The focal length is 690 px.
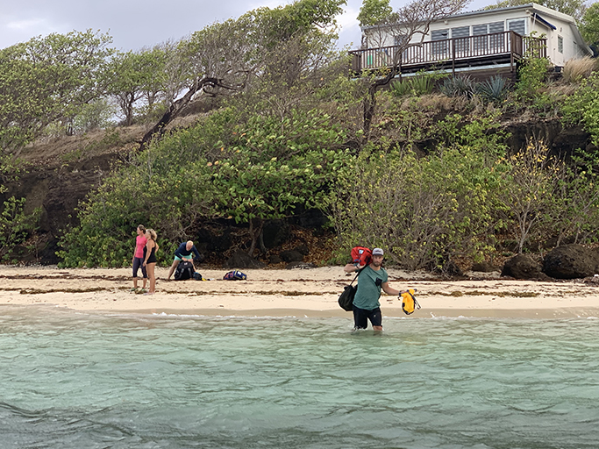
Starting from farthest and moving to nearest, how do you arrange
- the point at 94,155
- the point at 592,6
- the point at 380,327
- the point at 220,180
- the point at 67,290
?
the point at 592,6
the point at 94,155
the point at 220,180
the point at 67,290
the point at 380,327

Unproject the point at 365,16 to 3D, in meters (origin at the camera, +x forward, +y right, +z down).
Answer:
(39.95, 3.84, -12.16)

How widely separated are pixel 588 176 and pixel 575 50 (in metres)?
19.1

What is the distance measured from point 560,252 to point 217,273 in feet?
31.6

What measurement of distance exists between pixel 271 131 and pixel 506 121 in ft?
30.4

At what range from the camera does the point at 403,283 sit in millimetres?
16794

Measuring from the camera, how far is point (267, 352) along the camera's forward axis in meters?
9.97

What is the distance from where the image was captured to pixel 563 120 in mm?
24223

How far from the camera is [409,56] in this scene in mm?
33273

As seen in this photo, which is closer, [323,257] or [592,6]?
[323,257]

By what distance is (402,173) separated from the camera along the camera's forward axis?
1914cm

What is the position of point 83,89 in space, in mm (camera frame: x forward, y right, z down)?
(31247, -9834, -6137)

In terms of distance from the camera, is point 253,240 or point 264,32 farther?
point 264,32

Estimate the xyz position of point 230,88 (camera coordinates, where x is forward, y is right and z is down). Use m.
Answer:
(30.47, -3.08, -6.06)

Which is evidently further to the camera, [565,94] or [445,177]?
[565,94]

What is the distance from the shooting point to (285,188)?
74.1ft

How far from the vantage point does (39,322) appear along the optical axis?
12.7 meters

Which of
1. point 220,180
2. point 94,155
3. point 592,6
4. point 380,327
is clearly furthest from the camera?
point 592,6

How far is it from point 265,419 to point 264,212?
52.5 ft

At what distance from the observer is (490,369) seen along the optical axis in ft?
29.1

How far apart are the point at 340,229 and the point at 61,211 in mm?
11287

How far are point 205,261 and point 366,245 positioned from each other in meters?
6.94

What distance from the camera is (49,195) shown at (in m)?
26.4
